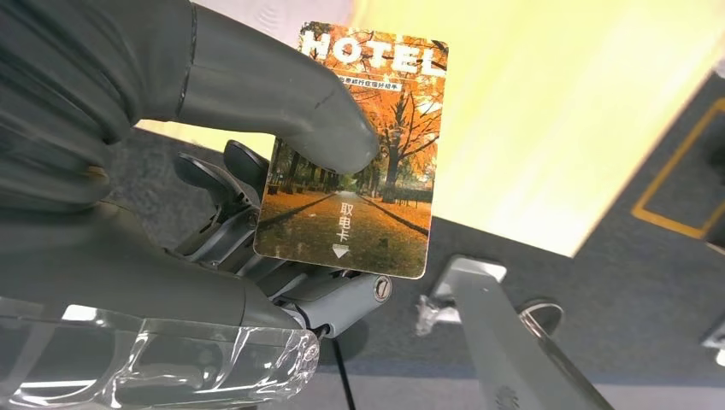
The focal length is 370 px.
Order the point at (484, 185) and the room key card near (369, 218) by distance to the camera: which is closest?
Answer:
room key card near (369, 218)
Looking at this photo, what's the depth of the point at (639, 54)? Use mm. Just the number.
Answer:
372
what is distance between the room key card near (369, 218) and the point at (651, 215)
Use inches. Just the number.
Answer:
87.1
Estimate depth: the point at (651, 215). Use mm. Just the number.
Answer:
1805
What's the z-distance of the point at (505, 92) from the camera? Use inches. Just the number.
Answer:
13.8
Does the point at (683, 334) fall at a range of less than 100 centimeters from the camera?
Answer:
No.
